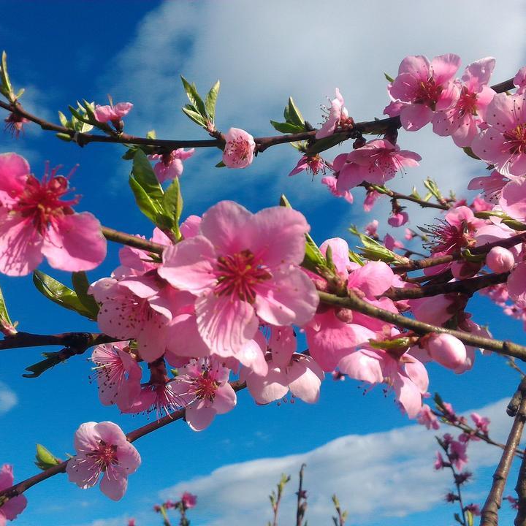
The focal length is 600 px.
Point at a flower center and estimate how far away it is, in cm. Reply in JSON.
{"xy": [240, 275], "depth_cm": 14.2}
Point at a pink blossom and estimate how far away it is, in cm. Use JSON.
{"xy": [22, 219], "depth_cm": 14.0}
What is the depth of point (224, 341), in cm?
13.4
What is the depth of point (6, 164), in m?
0.132
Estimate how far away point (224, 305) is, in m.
0.139
